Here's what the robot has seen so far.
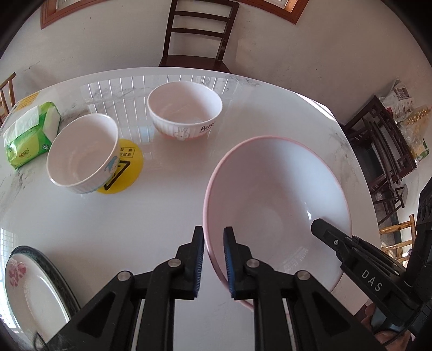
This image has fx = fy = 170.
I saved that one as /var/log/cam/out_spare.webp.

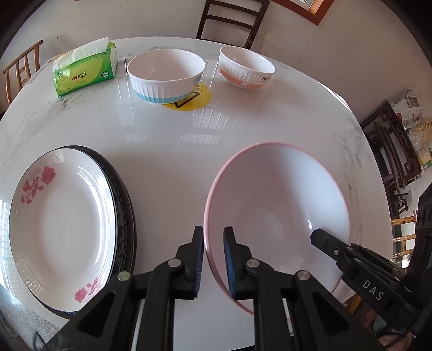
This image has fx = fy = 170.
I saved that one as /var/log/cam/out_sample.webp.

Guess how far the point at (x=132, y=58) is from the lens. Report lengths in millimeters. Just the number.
268
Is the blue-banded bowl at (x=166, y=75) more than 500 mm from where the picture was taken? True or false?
false
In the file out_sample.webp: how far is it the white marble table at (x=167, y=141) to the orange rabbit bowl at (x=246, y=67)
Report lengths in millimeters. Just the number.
180
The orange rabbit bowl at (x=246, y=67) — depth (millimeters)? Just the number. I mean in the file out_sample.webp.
221
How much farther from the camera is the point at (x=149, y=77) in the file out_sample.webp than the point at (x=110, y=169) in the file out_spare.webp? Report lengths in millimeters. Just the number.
47
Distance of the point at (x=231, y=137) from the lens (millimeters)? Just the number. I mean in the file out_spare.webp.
294
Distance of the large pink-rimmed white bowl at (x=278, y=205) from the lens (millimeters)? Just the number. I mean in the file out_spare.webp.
174
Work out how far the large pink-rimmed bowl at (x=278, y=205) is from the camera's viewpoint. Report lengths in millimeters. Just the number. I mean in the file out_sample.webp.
176
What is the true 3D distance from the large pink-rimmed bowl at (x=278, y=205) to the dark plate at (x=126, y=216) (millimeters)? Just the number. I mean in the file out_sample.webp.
158
